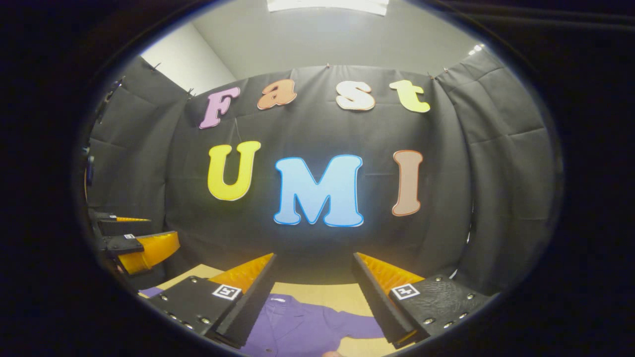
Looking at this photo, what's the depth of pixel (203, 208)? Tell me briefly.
Looks like 24.5 inches.
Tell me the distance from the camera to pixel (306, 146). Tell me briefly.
Approximately 26.4 inches.
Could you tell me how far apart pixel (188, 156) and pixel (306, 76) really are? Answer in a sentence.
The distance is about 35.5 inches.
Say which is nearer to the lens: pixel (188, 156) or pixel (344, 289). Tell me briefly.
Pixel (344, 289), by the look of it.
